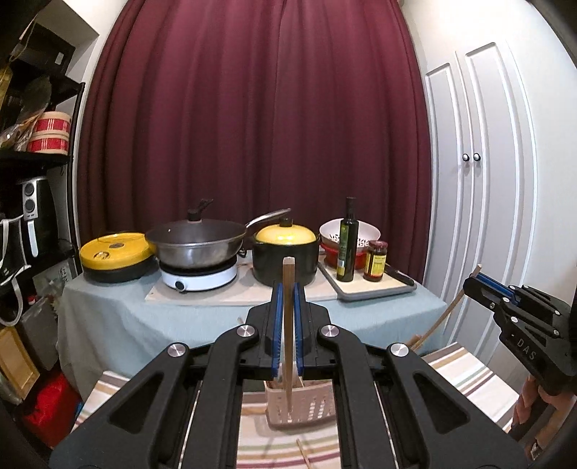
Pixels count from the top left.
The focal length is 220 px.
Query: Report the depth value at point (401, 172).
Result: About 92.4 centimetres
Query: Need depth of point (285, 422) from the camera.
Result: About 30.1 centimetres
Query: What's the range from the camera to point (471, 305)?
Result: About 71.2 centimetres
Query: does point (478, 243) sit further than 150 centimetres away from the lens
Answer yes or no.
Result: No
